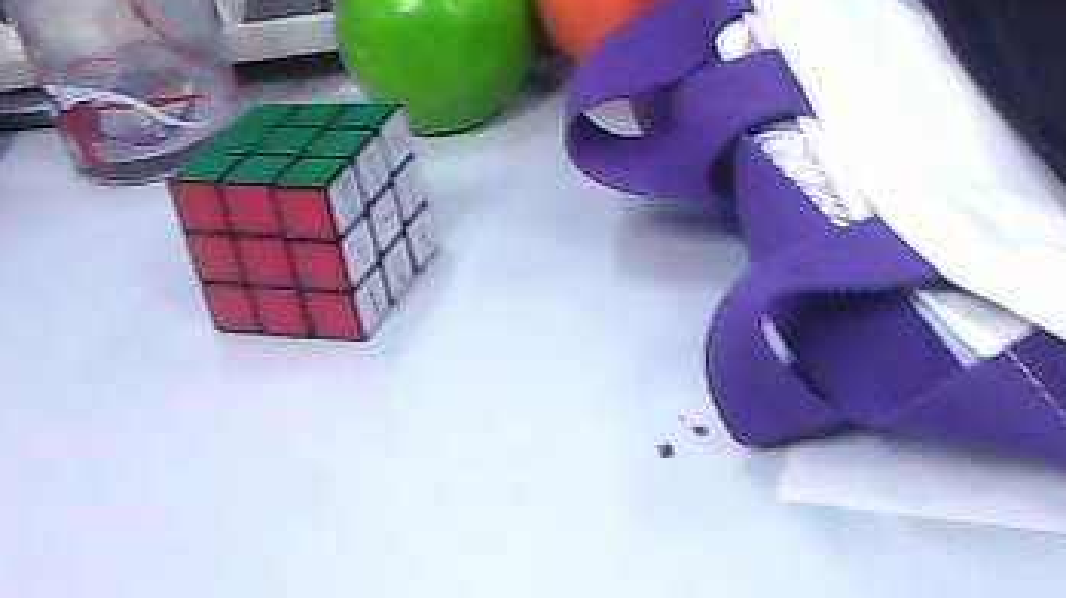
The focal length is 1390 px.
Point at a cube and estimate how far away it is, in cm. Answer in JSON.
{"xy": [303, 208], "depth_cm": 42.7}
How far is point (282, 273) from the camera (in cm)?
44.2
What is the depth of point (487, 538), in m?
0.36
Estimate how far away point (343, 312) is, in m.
0.44
